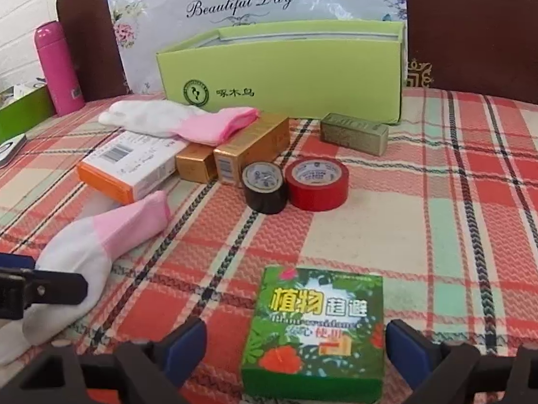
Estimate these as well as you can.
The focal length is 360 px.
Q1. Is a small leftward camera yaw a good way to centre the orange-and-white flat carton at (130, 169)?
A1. Yes.

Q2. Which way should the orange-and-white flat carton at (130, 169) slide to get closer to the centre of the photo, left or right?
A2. Right.

